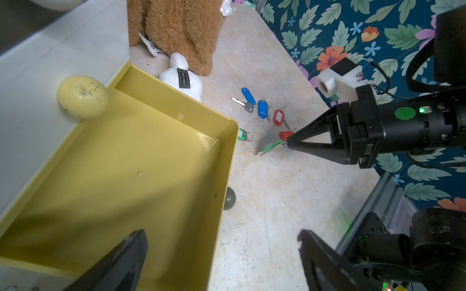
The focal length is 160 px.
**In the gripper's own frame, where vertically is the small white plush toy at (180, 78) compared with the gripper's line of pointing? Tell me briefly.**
Target offset 6.3 cm up.

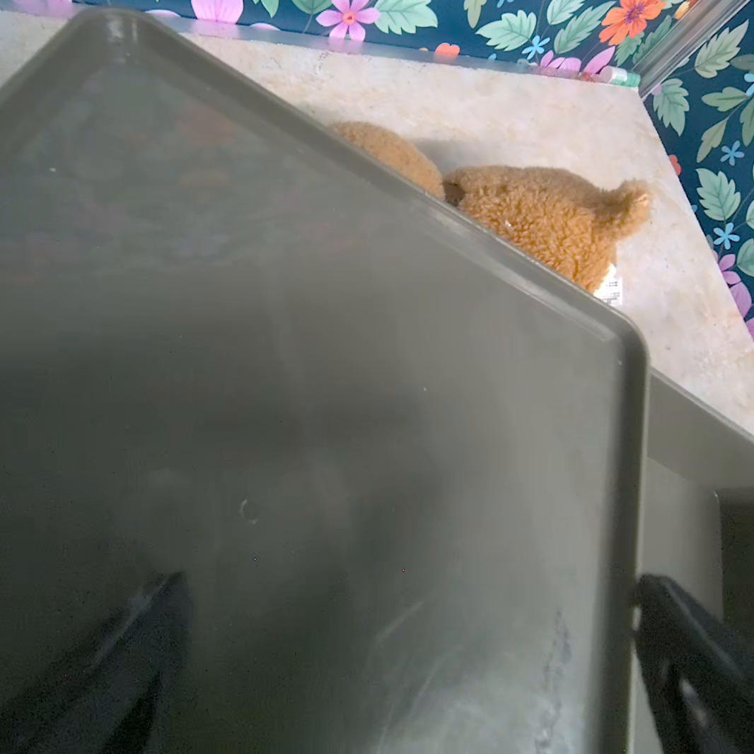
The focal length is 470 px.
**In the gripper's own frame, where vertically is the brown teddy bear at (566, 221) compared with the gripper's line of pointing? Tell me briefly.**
Target offset 1.1 cm up.

